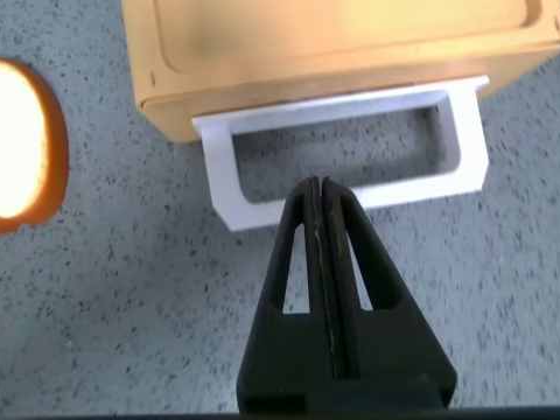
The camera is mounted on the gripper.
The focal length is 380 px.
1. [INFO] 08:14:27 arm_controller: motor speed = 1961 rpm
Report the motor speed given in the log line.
The motor speed is 1961 rpm.
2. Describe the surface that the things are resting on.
They are on a grey surface with dark speckles.
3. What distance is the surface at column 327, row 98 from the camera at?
179 mm or so.
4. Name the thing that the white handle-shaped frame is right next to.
The yellow-orange box-like object.
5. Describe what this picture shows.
A black two-fingered gripper points at a white handle on a yellow-orange box-like object, with part of a rounded orange and white object at the left edge.
